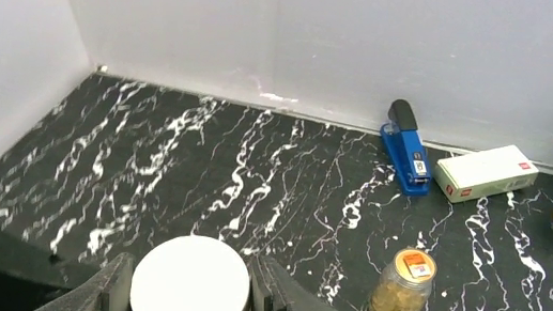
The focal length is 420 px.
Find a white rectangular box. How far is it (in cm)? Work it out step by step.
Position in the image: (493, 171)
Endpoints: (481, 152), (490, 195)
Size in pixels = √((490 − 481)² + (195 − 152)²) = 44 px
Actual size ≈ 6.1 cm
Distance from the camera = focal length × actual size ÷ size in pixels = 420 × 6.1 ÷ 44 = 58.2 cm
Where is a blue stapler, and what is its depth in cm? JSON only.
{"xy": [401, 139], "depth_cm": 59.8}
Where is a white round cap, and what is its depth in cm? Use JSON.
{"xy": [191, 281], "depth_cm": 13.5}
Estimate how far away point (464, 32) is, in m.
0.55
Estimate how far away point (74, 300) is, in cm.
9.7
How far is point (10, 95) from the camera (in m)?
0.72
